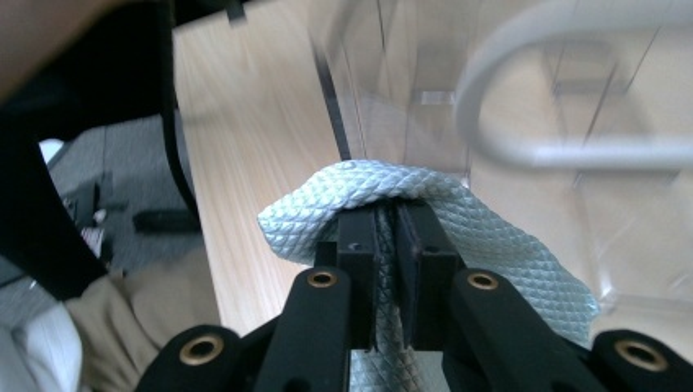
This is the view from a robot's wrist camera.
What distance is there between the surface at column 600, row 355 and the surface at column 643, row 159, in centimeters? approximately 20.3 centimeters
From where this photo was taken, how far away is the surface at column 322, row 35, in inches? approximately 13.9 inches
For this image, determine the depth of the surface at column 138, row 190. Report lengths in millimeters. approximately 1211 millimeters
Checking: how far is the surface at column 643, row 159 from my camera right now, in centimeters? approximately 20.1 centimeters
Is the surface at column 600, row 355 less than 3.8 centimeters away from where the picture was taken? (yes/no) no
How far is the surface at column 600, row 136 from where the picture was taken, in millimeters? approximately 216 millimeters
